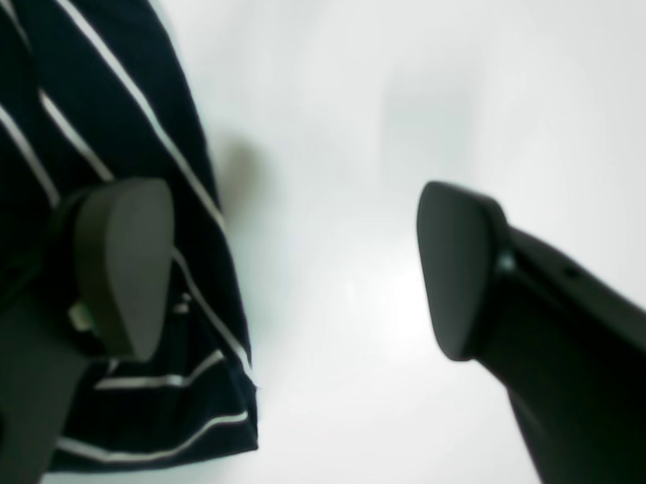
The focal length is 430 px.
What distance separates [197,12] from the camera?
15.3 centimetres

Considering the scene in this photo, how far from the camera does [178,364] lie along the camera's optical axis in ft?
0.521

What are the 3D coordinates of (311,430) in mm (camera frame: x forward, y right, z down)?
(186, -6, 81)

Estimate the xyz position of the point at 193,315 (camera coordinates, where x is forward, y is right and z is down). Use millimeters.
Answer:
(162, -50, 28)

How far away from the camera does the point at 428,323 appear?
196 mm

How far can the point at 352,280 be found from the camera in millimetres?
183

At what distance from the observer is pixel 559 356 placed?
0.221ft

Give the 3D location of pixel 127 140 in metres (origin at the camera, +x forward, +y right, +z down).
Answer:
(0.149, -0.071, -0.037)

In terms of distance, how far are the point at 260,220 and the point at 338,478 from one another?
0.121 m

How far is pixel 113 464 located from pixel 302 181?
0.130 metres

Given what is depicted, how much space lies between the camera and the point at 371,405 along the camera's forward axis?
193mm

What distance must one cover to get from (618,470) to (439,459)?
163 mm

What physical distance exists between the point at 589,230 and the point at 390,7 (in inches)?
5.57

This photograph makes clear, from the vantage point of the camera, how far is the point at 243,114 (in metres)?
0.163

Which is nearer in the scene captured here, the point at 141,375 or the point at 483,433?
the point at 141,375

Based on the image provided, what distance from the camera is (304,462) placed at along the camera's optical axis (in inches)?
7.36

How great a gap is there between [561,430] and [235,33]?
15.7 cm

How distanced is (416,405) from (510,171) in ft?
0.375

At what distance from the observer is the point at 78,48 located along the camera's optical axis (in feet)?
0.458
